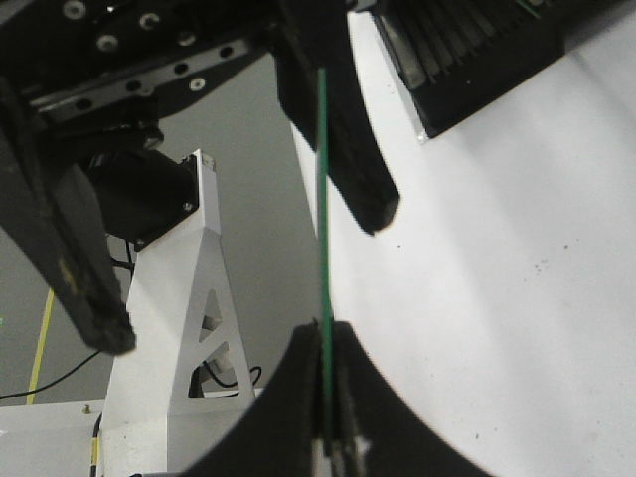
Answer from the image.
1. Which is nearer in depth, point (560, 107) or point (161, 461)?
I'd say point (560, 107).
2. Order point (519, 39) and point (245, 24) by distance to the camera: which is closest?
Point (245, 24), I think.
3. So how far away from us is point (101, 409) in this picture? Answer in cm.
Somewhere near 57.1 centimetres.
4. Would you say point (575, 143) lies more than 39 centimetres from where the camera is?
No.
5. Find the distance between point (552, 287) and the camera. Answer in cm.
24.1 centimetres from the camera.
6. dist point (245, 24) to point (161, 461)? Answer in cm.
~44.7 centimetres
